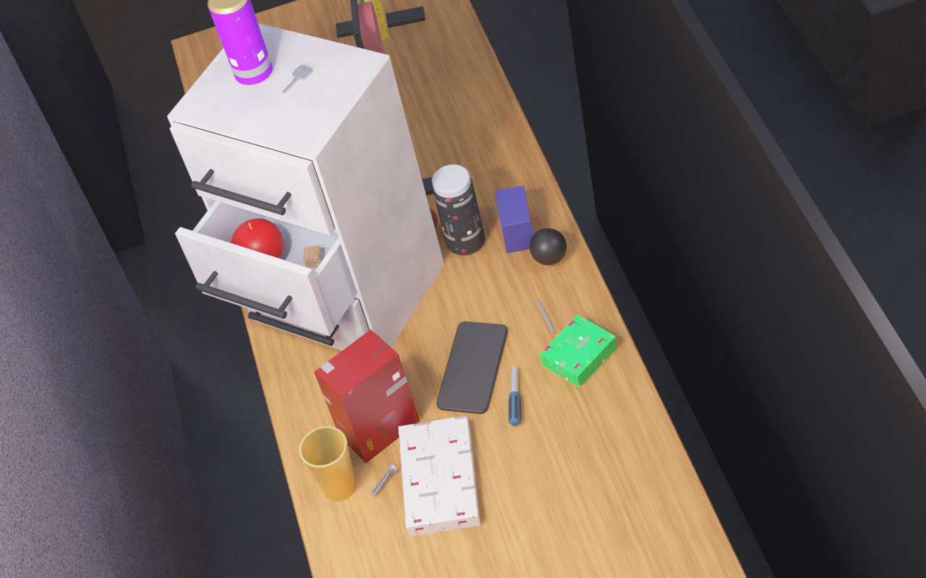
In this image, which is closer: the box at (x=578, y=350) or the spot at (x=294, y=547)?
the box at (x=578, y=350)

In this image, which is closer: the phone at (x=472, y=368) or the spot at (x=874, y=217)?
the phone at (x=472, y=368)

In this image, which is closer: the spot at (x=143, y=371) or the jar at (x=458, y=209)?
the jar at (x=458, y=209)

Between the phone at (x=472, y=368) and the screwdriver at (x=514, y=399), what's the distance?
0.09 m

